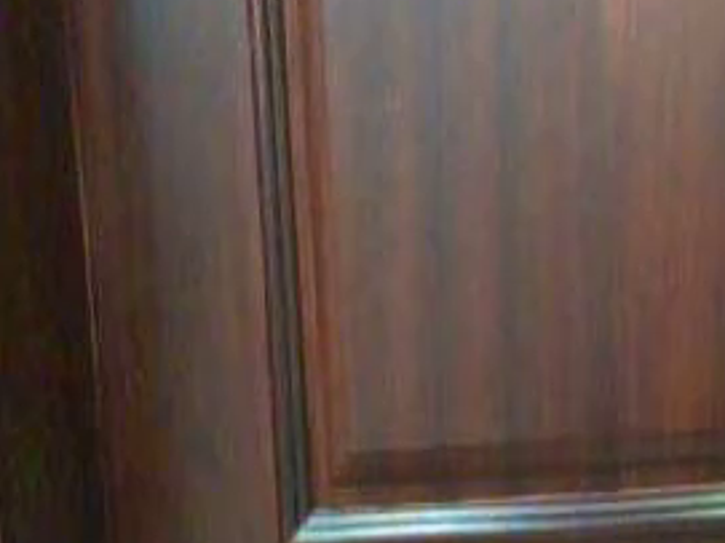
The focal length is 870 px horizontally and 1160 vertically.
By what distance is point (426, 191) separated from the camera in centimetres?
55.1

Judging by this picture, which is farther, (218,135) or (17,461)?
(218,135)

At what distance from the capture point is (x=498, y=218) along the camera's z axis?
0.538 meters

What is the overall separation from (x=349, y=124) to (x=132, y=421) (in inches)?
7.77

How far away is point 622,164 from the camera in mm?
517

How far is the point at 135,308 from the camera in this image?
1.954ft

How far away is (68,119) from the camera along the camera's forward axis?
0.597 metres

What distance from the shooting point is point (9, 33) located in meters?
0.561

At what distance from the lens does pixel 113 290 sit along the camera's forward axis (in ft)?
1.966

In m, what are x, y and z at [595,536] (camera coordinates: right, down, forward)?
(0.142, 0.121, 0.511)

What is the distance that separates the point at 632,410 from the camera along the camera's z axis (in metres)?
0.511

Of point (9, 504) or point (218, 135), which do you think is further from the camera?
point (218, 135)

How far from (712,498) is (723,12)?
221mm

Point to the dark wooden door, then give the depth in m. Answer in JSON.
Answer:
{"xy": [622, 143], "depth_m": 0.517}

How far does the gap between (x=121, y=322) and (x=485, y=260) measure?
0.761 feet

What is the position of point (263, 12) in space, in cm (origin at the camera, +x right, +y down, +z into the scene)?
(-5.5, -11.9, 58.0)

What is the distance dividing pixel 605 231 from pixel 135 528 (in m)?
0.331
